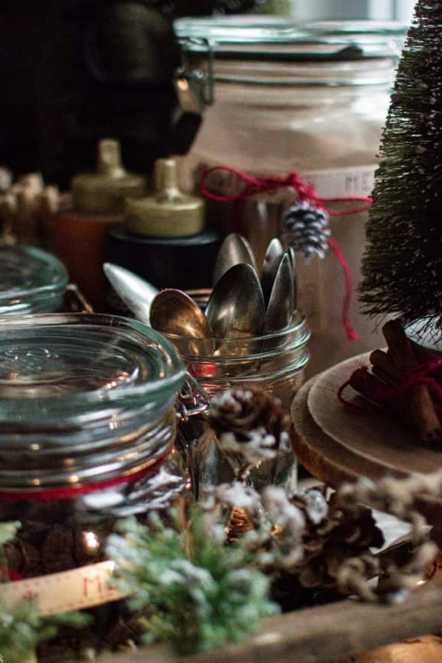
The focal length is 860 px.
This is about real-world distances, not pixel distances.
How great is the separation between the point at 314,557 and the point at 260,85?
0.43 m

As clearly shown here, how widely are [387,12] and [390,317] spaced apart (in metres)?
0.61

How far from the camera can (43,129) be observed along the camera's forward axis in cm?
113

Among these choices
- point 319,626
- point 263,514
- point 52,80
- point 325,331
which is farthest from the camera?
point 52,80

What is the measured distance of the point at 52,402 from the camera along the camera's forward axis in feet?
1.38

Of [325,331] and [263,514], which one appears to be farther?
[325,331]

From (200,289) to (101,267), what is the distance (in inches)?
4.5

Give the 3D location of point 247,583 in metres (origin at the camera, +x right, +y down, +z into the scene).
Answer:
(0.01, 0.11, 0.37)

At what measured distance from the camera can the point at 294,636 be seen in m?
0.37

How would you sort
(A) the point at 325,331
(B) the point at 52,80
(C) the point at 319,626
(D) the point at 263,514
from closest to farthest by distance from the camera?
1. (C) the point at 319,626
2. (D) the point at 263,514
3. (A) the point at 325,331
4. (B) the point at 52,80

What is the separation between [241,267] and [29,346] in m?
0.14

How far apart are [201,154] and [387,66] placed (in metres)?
0.17

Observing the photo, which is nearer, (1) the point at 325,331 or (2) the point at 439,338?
(2) the point at 439,338

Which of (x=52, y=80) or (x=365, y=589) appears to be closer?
(x=365, y=589)

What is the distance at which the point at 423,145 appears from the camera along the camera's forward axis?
1.60ft

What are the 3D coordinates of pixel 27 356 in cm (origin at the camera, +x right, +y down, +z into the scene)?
(-11, 1, 51)

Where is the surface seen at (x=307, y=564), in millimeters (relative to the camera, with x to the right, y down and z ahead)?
(43, 117, 436)

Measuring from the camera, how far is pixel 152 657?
14.1 inches

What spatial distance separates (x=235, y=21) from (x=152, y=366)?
0.52 meters

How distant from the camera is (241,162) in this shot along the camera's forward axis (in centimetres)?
72

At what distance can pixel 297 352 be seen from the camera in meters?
0.55

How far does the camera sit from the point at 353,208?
2.21 feet

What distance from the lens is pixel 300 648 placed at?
0.37 meters
